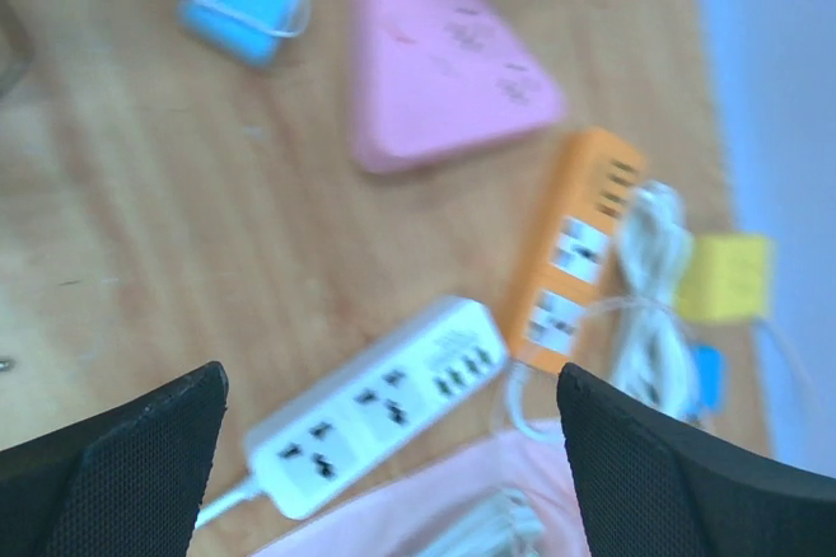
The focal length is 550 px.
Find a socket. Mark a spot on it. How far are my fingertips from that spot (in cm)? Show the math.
Where the fingertips would meet: pixel (390, 374), depth ~ 14.9 cm
Socket: pixel (423, 369), depth ~ 31.5 cm
Forward = object depth - fingertip depth = 31.5 - 14.9 = 16.6 cm
Right of the fingertips ~ 1.2 cm
Down from the fingertips ~ 1.9 cm
Straight-line distance = sqrt(forward**2 + right**2 + down**2) = sqrt(16.6**2 + 1.2**2 + 1.9**2) = 16.8 cm
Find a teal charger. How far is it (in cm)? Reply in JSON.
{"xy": [247, 26], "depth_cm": 26.0}
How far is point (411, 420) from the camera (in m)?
0.315
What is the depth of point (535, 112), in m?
0.322
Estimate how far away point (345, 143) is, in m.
0.314
